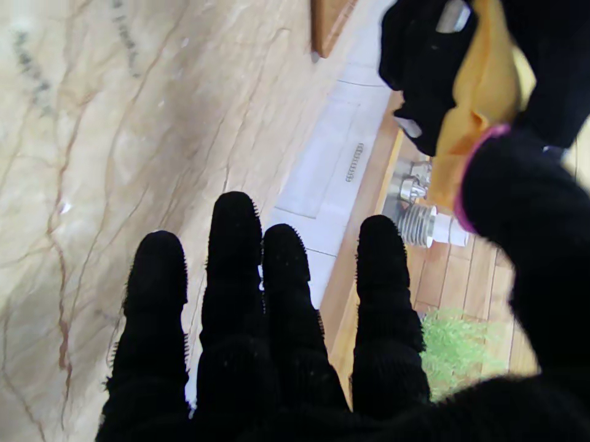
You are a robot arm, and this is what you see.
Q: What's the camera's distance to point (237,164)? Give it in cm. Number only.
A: 34.6
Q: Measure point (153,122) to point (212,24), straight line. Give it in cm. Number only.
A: 8.6
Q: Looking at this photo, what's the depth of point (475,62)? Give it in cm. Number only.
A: 13.5
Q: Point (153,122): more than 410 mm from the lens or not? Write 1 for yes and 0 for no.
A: 0
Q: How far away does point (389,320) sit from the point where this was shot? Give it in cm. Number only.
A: 10.6
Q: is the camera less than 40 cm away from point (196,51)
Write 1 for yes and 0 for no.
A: 1
